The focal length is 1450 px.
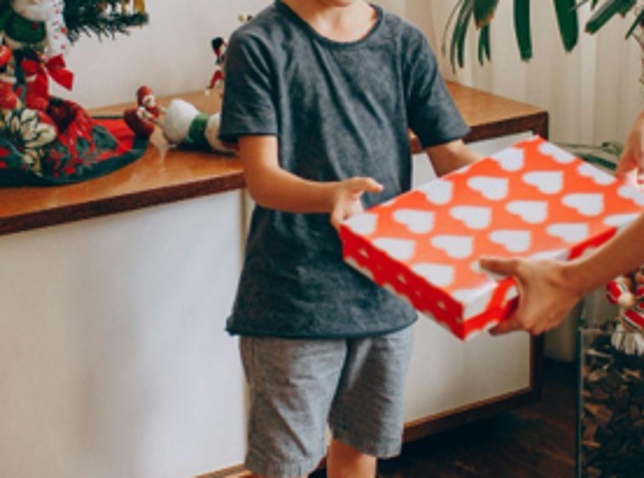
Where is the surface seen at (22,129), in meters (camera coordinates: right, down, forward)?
(-0.44, -0.16, 2.17)

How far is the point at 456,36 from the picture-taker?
2261 mm

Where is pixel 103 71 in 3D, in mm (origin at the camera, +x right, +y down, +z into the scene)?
(-382, -296, 2582)

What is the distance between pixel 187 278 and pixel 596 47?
963 millimetres

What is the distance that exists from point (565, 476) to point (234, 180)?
2.57 ft

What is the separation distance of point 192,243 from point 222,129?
0.44 m

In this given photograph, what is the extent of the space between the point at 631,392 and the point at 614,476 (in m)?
0.13

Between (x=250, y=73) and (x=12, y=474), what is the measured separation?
28.7 inches

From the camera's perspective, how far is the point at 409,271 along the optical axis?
157 centimetres

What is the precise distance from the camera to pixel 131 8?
7.99 feet

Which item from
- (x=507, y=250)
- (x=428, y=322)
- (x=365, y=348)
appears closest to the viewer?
(x=507, y=250)

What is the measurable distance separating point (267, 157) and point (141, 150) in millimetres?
557

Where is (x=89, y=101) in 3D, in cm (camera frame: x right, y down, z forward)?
(-41, -24, 258)

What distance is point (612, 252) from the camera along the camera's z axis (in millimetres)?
1413

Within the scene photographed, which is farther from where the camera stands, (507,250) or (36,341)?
(36,341)

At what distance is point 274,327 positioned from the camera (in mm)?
1896

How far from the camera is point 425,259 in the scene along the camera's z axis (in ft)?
5.22

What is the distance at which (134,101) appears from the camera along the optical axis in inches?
103

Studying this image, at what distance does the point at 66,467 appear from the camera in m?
2.20

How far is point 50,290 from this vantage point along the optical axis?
83.4 inches

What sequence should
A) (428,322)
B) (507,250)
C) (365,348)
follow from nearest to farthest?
1. (507,250)
2. (365,348)
3. (428,322)

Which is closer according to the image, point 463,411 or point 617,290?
point 617,290
